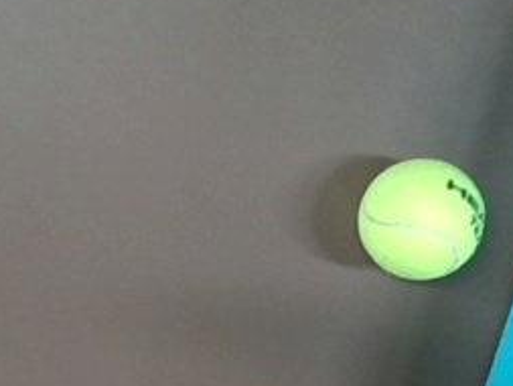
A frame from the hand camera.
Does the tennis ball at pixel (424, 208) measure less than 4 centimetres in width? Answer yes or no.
No

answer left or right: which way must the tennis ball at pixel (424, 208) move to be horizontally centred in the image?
left

